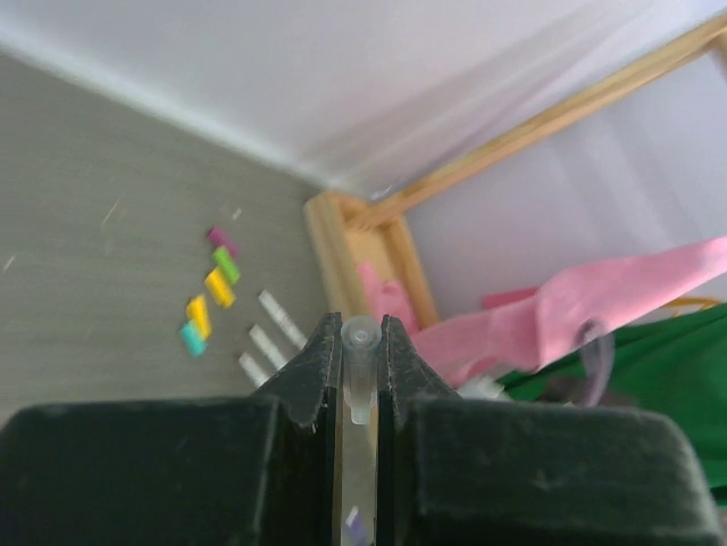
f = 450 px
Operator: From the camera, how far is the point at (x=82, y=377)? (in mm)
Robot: Its depth is about 343 millimeters.
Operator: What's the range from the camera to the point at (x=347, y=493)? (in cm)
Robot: About 52.8 centimeters.
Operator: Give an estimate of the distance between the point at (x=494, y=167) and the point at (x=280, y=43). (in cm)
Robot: It's about 49.3 centimeters.
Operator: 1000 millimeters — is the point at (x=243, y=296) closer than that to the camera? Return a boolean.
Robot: true
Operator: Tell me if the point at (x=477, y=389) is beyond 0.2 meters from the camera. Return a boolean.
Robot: true
